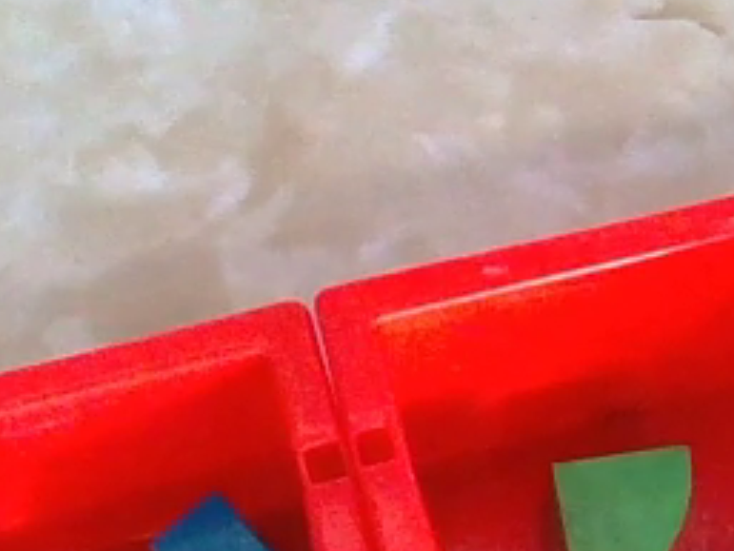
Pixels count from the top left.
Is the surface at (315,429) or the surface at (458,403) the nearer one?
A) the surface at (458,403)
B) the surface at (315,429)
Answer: B
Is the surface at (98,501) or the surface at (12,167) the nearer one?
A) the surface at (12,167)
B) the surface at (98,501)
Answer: B
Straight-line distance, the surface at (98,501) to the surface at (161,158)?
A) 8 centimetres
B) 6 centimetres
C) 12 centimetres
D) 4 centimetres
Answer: C
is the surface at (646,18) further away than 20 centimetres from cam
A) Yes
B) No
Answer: A
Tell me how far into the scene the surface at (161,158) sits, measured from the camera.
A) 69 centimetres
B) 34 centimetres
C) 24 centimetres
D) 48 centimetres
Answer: B
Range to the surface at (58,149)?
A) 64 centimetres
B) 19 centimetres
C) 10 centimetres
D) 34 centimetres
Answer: D
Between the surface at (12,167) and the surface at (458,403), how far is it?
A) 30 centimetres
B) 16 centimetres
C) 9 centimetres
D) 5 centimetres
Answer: B
